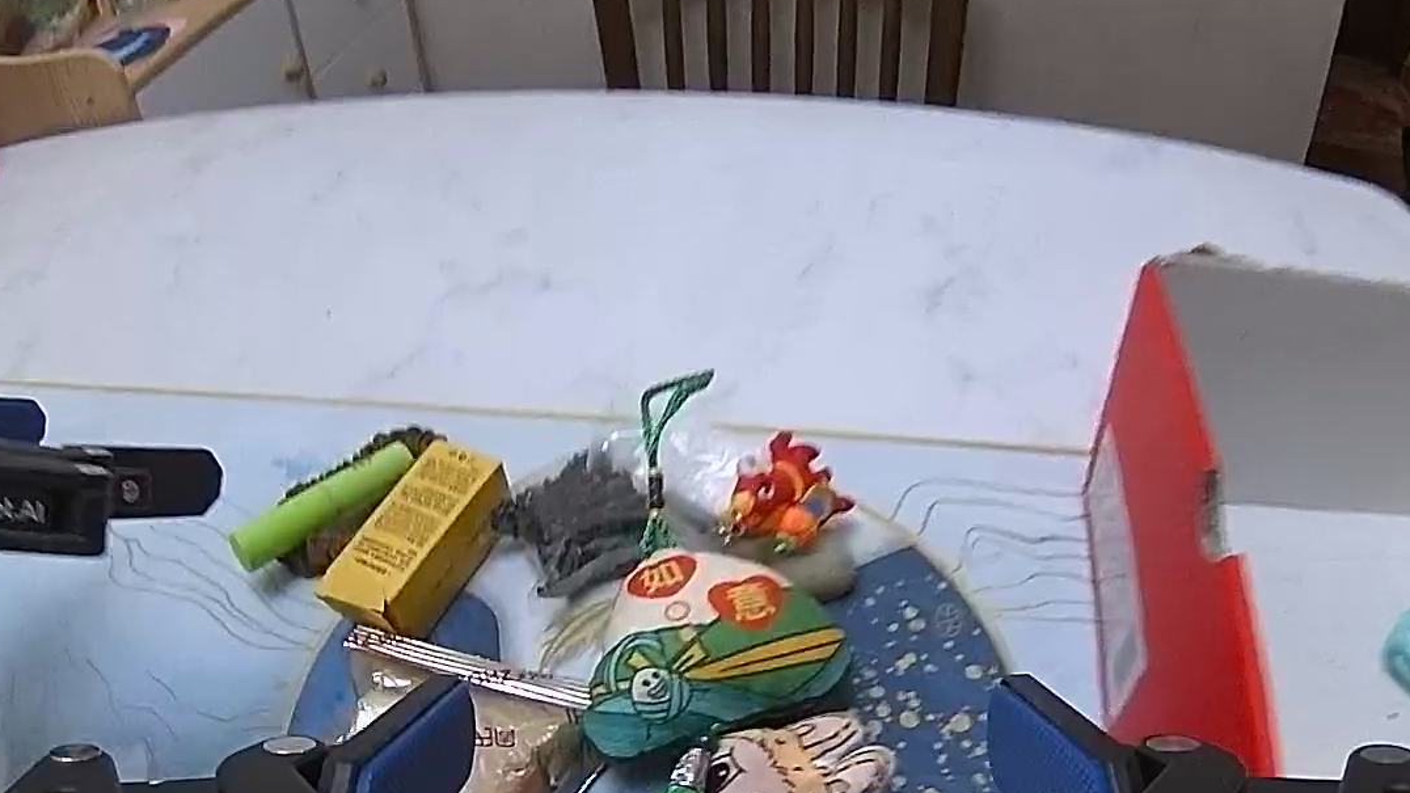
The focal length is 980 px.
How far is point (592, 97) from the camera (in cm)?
61.4
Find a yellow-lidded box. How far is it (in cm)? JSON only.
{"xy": [425, 543], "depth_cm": 32.0}
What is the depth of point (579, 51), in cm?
125.3
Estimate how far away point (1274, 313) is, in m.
0.292
